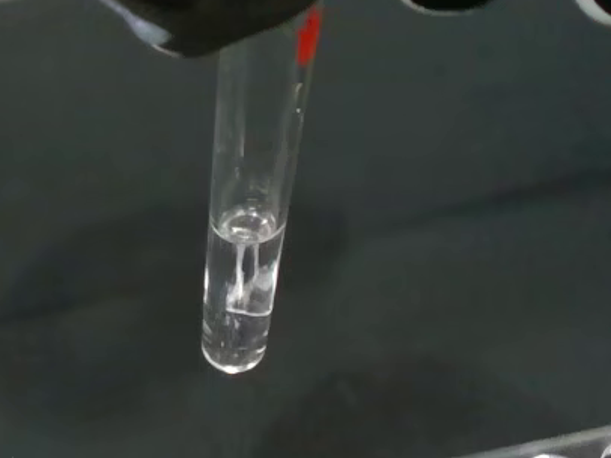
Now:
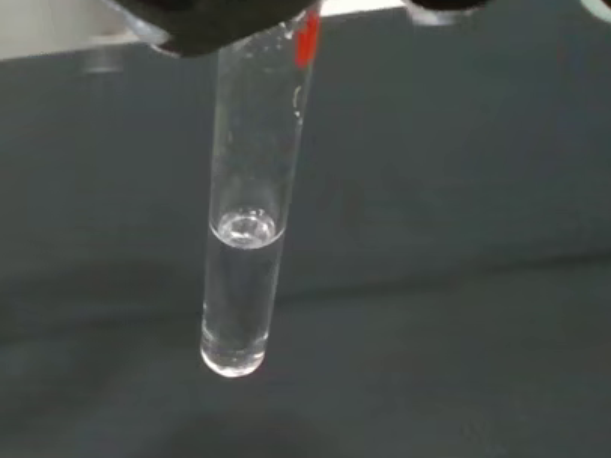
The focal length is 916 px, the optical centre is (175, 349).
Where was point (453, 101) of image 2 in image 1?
out of view
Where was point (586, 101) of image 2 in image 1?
out of view
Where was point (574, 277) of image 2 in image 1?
out of view
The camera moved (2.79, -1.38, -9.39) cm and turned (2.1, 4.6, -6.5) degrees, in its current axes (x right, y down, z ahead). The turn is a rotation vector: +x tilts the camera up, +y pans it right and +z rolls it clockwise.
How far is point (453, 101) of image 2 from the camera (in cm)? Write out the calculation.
Same point in image 1: out of view, so can't triangulate
Depth ~ 68.1 cm
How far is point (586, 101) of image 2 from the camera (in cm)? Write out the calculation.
Same point in image 1: out of view, so can't triangulate
Depth ~ 67.1 cm
